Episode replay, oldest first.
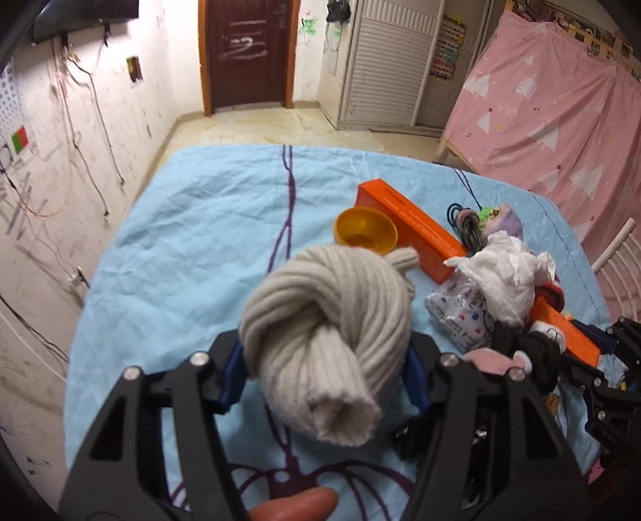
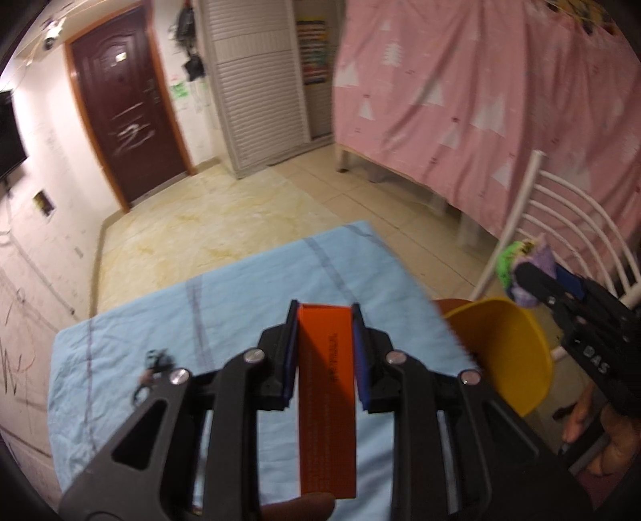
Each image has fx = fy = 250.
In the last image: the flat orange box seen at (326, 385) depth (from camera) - 8.8 centimetres
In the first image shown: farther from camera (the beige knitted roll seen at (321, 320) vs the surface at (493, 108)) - The surface at (493, 108)
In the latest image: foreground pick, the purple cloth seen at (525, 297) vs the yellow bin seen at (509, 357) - The purple cloth
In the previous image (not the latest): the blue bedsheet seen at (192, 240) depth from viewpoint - 15.7 centimetres
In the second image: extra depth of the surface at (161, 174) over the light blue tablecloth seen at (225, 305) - 175.3 centimetres
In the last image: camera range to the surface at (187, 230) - 158.0 centimetres
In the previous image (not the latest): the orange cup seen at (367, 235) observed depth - 16.0 centimetres
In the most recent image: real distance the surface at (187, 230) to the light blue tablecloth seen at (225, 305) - 159.5 centimetres
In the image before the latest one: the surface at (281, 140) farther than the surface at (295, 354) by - 164.4 centimetres
